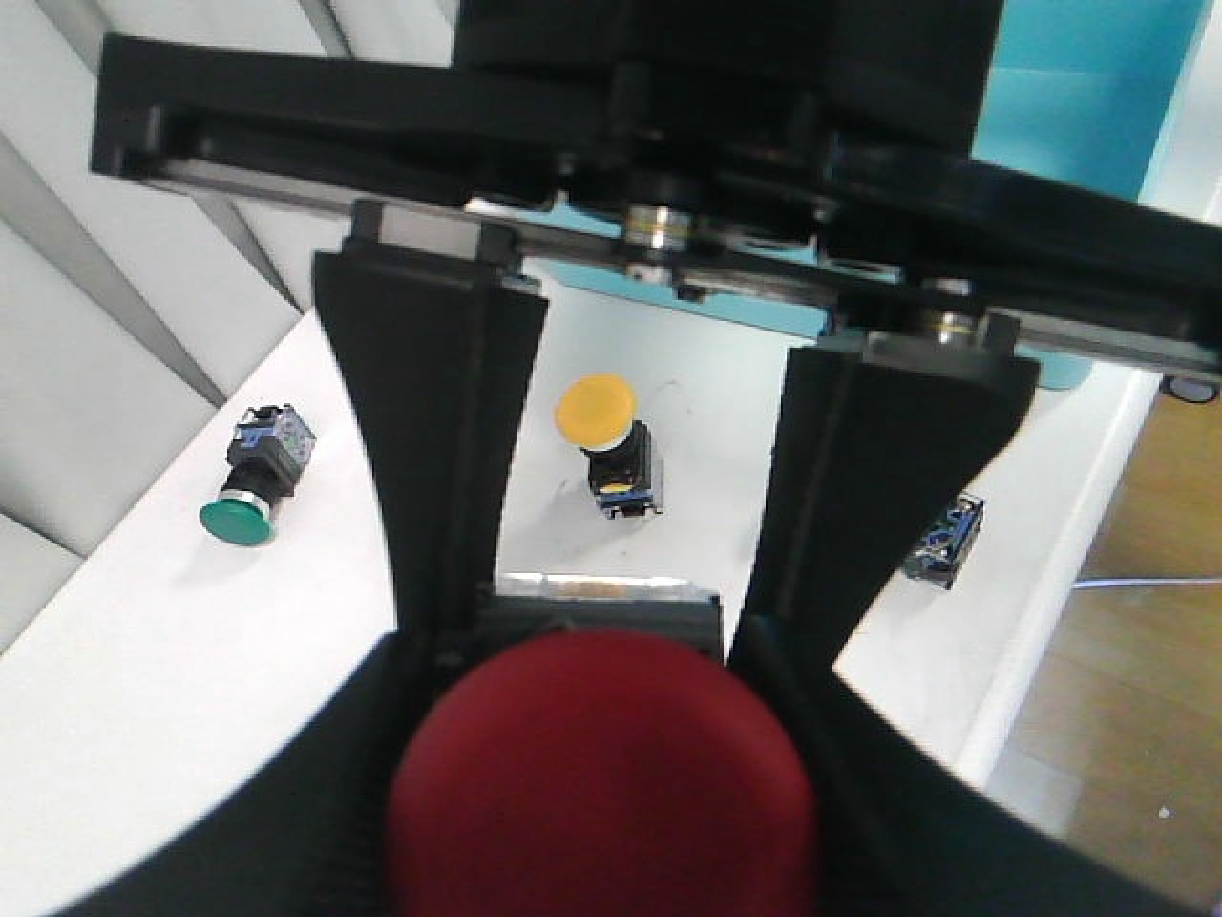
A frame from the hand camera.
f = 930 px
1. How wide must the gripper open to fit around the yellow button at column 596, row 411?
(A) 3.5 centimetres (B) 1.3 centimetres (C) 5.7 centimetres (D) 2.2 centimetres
A
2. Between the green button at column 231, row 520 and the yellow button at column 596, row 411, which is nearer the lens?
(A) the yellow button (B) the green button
A
